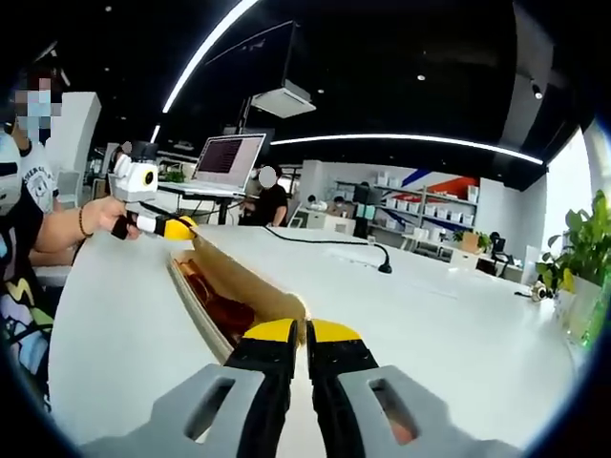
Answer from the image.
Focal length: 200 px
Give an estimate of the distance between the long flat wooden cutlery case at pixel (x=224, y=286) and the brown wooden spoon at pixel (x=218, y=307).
Around 0.04 meters, point to point.

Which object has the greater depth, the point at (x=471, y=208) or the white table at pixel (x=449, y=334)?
The point at (x=471, y=208) is farther.

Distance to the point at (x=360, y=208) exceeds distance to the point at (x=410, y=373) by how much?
The point at (x=360, y=208) is farther by 3.81 meters.

